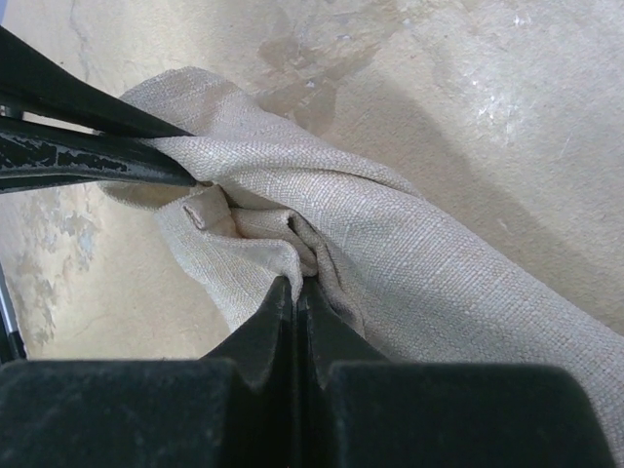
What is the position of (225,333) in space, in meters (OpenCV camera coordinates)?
(-0.039, 0.045, 0.188)

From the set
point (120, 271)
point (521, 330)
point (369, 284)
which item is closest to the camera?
point (521, 330)

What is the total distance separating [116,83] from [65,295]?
0.500 ft

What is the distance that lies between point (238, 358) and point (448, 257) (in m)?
0.058

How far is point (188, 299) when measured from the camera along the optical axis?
0.668 feet

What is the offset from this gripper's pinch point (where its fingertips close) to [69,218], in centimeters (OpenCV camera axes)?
(-15.8, -2.8, 13.1)

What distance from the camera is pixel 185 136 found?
123mm

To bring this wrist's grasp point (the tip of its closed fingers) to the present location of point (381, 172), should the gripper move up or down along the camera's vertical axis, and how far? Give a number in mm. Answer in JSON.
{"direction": "up", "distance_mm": 35}

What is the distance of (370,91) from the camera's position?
141 mm

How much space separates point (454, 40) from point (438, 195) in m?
0.045

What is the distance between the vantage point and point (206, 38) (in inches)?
7.47

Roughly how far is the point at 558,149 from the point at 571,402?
0.094 meters

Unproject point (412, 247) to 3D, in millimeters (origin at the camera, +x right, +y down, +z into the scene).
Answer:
(26, 3, 110)

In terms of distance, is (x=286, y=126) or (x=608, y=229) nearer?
(x=608, y=229)

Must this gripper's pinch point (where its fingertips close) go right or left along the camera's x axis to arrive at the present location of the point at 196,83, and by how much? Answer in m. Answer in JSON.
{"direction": "left", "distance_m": 0.032}

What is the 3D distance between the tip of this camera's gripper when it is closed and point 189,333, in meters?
0.083

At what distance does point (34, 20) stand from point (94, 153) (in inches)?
11.36

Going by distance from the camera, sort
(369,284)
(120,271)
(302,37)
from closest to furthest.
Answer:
(369,284) → (302,37) → (120,271)

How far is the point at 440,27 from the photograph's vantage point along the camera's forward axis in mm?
126

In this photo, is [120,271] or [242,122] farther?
[120,271]

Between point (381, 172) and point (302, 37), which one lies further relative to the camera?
point (302, 37)

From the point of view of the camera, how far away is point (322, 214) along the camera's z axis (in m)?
0.116

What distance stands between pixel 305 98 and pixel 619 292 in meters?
0.113

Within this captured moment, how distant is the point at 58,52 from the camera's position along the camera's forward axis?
0.929 ft

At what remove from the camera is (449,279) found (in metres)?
0.107

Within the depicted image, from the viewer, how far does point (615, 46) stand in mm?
101

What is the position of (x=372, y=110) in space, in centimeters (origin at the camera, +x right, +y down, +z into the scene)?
(2.0, -4.1, 14.1)
